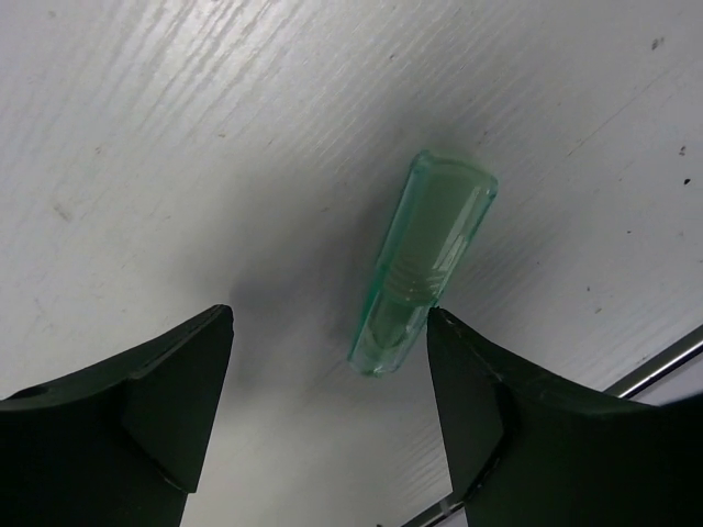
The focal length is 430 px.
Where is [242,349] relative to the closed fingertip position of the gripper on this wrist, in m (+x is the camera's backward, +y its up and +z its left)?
(-0.015, -0.015, 0.033)

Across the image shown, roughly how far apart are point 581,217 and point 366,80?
84 millimetres

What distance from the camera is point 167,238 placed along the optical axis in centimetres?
14.4

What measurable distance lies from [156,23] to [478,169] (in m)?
0.098

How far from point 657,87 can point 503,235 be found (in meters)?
0.060

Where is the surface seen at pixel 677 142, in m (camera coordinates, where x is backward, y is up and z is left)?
(-0.133, 0.039, -0.104)

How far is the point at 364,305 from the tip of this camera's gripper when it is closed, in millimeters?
14

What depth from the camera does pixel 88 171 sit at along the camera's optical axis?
0.439 ft

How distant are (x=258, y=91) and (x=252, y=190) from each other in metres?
0.030

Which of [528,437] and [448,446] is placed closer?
[528,437]

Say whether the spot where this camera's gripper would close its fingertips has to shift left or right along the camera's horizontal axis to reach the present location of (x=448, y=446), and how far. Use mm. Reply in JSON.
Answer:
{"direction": "right", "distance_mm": 34}

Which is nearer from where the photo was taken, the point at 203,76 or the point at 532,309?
the point at 203,76

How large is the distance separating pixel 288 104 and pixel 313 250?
4.7 centimetres

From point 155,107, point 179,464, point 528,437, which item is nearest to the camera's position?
point 528,437

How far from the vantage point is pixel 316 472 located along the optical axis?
0.196 m

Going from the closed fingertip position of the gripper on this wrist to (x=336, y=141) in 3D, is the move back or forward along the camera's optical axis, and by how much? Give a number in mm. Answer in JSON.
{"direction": "back", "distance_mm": 18}

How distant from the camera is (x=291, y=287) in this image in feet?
0.502

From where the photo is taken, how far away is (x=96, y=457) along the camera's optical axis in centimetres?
7.0

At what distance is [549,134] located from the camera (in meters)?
0.131

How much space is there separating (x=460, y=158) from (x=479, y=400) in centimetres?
7.6

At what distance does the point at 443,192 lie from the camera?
0.408 feet

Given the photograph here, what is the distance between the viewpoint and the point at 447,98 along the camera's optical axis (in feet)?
0.413

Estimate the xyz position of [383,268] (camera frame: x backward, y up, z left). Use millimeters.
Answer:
(-141, 0, -13)

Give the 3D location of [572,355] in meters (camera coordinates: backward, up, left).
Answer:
(-0.169, -0.035, -0.090)

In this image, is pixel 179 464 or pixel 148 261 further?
pixel 148 261

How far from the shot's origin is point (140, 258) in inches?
5.80

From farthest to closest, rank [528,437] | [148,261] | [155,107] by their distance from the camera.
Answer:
[148,261] → [155,107] → [528,437]
